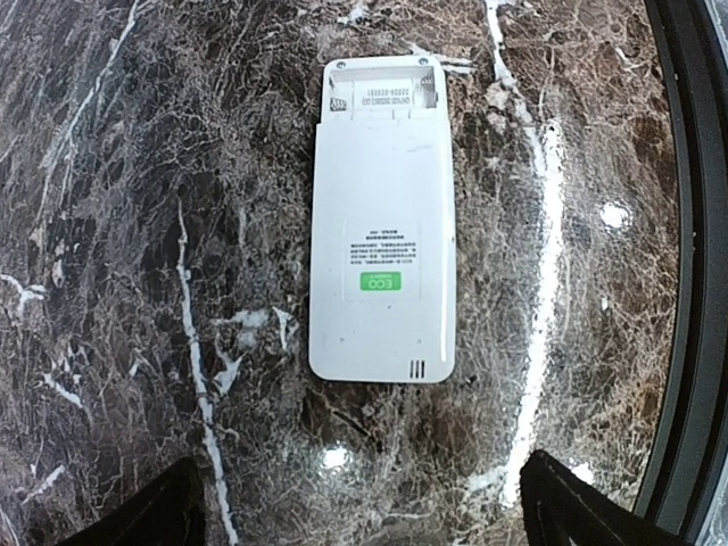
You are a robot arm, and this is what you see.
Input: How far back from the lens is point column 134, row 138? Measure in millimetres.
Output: 185 mm
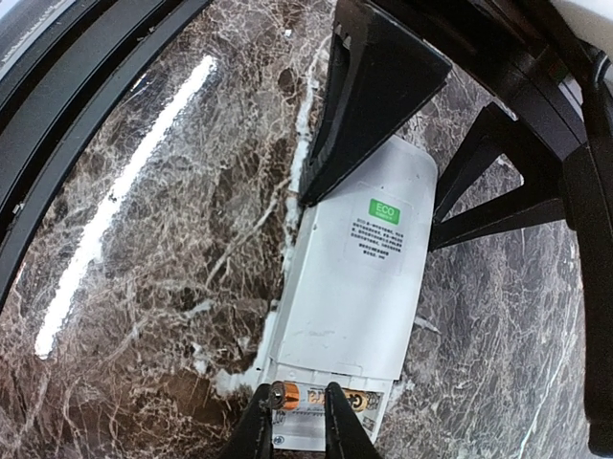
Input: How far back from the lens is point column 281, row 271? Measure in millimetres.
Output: 127 mm
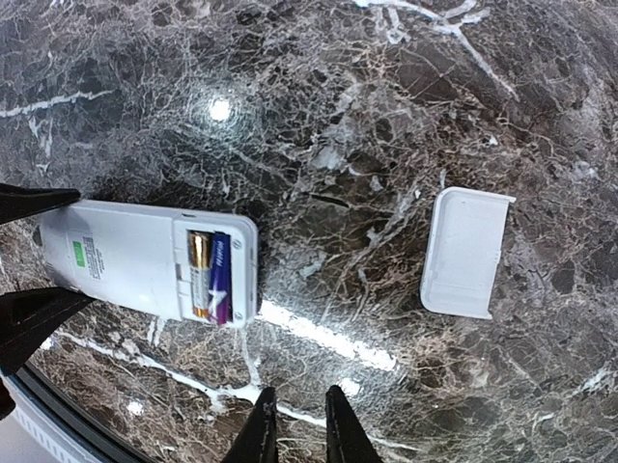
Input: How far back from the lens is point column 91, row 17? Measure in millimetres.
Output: 163 mm
